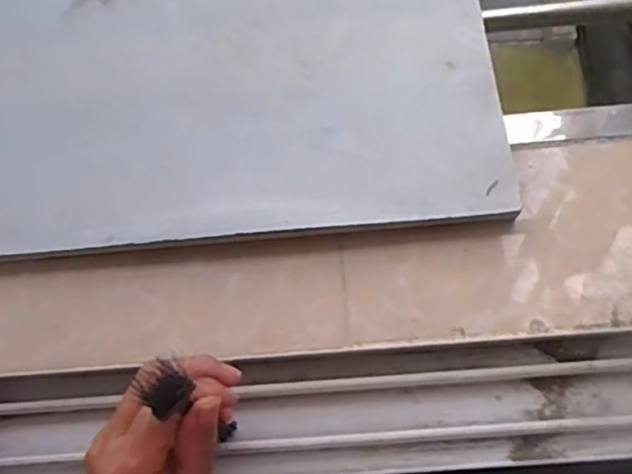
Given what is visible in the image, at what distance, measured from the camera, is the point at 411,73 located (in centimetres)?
41.7

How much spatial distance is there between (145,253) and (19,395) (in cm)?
11.2

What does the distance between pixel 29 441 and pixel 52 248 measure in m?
0.12

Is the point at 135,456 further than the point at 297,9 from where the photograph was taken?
No

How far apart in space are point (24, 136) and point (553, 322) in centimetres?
36.4

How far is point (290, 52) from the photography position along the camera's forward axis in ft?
1.40

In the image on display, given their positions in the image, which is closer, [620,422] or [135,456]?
[135,456]

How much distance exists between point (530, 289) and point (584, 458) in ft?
0.31

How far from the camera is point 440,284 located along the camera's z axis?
0.39m

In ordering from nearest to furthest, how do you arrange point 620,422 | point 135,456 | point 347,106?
point 135,456 → point 620,422 → point 347,106

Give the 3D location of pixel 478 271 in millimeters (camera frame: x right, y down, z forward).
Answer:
(100, 20, 390)

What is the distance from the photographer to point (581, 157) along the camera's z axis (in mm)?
411

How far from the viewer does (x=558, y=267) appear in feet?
1.28

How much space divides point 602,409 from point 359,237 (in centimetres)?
17.0

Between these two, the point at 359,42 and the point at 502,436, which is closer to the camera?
the point at 502,436

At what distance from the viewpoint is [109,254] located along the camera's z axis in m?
0.40

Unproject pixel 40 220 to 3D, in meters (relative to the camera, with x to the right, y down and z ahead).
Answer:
(-0.178, -0.012, 0.406)

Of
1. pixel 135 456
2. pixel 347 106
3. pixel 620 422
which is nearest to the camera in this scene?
pixel 135 456

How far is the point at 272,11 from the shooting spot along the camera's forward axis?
0.44 meters

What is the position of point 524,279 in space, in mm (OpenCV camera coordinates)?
(127, 24, 387)

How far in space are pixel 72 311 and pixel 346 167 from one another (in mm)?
194

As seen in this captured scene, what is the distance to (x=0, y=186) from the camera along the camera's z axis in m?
0.42

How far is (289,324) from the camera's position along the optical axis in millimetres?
392
